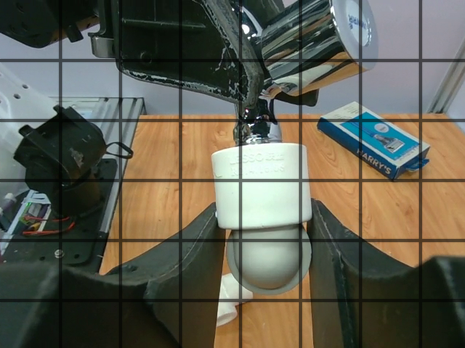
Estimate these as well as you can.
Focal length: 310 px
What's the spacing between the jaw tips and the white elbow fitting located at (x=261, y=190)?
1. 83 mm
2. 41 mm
2
